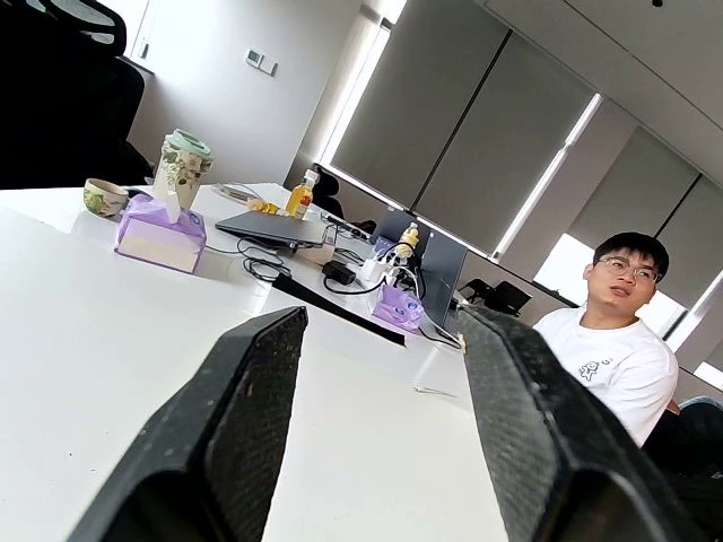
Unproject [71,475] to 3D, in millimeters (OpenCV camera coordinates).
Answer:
(-181, 110, 204)

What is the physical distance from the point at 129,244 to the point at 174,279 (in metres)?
0.071

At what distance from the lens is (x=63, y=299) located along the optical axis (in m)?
0.331

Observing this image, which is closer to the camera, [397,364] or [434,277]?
[397,364]

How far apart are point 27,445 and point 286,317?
0.237 metres

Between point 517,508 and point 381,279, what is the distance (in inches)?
32.56

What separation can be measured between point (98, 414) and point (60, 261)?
23.6cm

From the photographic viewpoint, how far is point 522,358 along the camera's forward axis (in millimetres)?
65

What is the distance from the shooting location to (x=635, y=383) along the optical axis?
0.929m

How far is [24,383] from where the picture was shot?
0.239 metres

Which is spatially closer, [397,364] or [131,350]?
[131,350]

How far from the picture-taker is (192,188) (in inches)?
26.81

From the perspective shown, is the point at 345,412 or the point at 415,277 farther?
the point at 415,277

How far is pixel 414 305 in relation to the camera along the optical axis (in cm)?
78.1

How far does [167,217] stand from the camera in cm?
48.3

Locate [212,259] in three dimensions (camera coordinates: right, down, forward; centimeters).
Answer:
(-28.0, -5.9, 59.8)

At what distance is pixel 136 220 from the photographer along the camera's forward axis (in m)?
0.455
